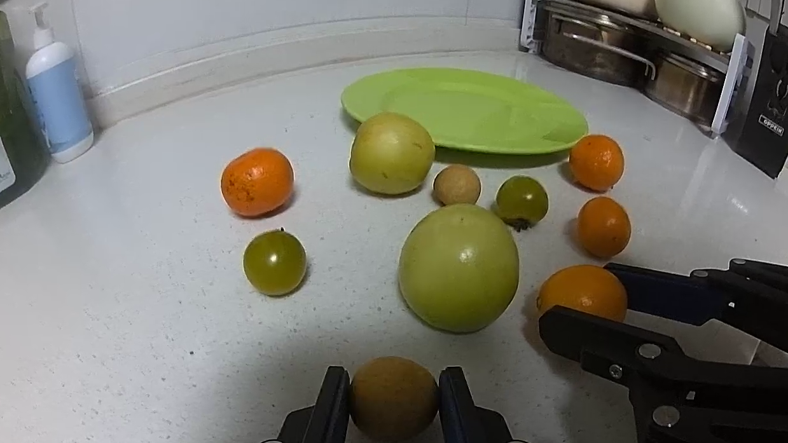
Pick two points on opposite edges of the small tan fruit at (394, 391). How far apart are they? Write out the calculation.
Real size ≈ 2.5 cm
Opposite edges: (394, 356), (394, 442)
Size in pixels = 442 - 356 = 86 px
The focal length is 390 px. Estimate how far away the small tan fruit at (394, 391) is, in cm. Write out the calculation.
Depth = focal length · real size / size in pixels = 390 · 2.5 / 86 = 11.3 cm
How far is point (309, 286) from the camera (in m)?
0.18
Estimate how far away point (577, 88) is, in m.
0.47
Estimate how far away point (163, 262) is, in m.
0.19
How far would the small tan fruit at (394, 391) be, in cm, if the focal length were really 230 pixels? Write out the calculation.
Depth = focal length · real size / size in pixels = 230 · 2.5 / 86 = 6.7 cm
